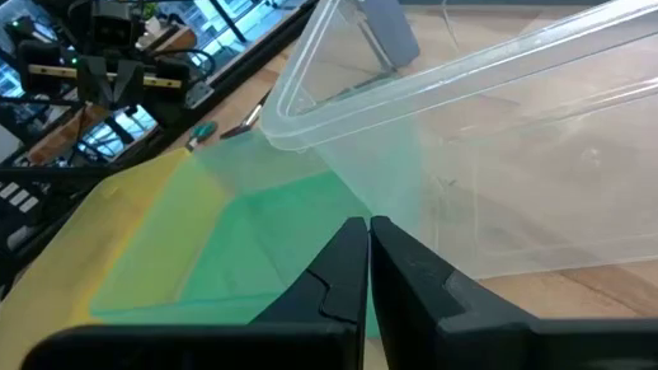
distance from camera to the spot at pixel x=461, y=235 (centimeters)?
Answer: 27.3cm
How far off is the spot at pixel x=117, y=290 from whoever took this picture (centimeters)?
Answer: 36.1cm
Figure out whether the spot at pixel x=153, y=134 or the spot at pixel x=348, y=65 is nearer the camera.
Answer: The spot at pixel x=348, y=65
The spot at pixel x=570, y=54 nearer to the lens than the spot at pixel x=522, y=275?
Answer: Yep
Not the pixel distance, the real one: how far is the spot at pixel x=153, y=134 from the spot at pixel x=117, y=290 (centimeters)?
Answer: 45.0cm
If I'm looking through this camera, how far away is the spot at pixel x=126, y=84 (centimeters)?
Answer: 49.7cm
What is the Euclidean distance between the spot at pixel x=570, y=54 and the spot at pixel x=348, y=65 (centimeters)?
Answer: 16.9cm
